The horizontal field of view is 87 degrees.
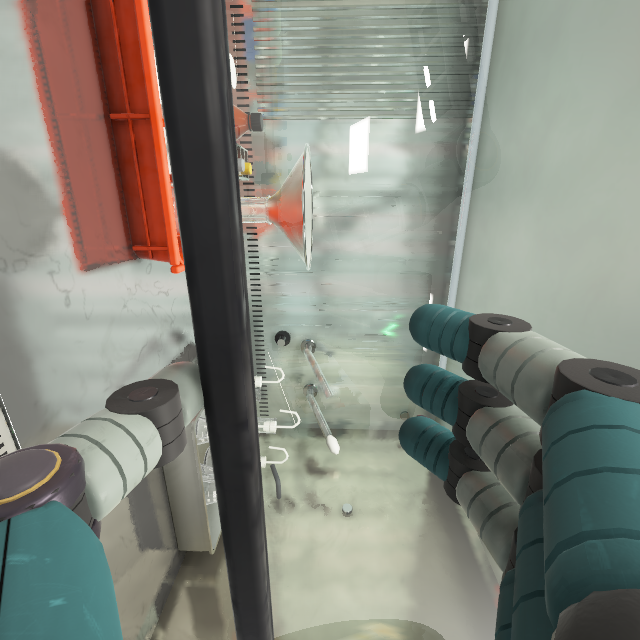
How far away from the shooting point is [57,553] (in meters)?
0.086

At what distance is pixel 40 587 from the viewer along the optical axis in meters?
0.077

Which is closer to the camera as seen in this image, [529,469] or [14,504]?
[14,504]

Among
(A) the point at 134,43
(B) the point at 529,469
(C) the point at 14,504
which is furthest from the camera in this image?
(A) the point at 134,43

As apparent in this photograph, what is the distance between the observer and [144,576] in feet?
1.710

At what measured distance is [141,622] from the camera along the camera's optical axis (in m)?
0.515

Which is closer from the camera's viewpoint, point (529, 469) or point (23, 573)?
point (23, 573)

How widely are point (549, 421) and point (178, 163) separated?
164 millimetres

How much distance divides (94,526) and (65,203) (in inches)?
14.31

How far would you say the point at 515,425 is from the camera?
0.140 m

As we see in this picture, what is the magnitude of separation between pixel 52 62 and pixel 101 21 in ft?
0.336

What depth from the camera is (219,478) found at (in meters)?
0.201

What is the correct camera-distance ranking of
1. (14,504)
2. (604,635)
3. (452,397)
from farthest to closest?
1. (452,397)
2. (14,504)
3. (604,635)

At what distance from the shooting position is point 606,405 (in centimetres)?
8.7

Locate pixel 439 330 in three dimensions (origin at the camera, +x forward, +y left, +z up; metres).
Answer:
(0.167, -0.059, -0.005)

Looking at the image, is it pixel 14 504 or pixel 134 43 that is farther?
pixel 134 43

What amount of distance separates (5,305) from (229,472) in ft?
0.859

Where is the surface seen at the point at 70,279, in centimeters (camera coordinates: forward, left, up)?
(36.7, 27.2, 4.4)

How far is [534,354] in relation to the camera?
123mm

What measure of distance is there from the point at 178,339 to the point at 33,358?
30.5 centimetres

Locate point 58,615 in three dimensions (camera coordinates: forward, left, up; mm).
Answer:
(73, 57, -64)

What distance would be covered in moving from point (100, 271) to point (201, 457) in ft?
1.593

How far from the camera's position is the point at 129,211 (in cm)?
45.7
